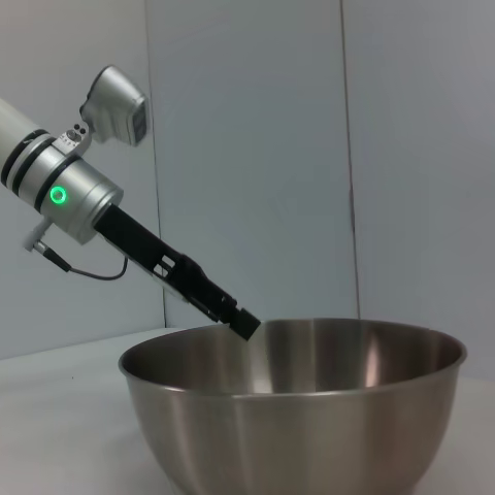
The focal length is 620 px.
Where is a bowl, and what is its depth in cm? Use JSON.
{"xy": [317, 406], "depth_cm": 30.0}
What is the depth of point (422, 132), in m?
0.643
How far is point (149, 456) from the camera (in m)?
0.482
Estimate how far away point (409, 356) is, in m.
0.445
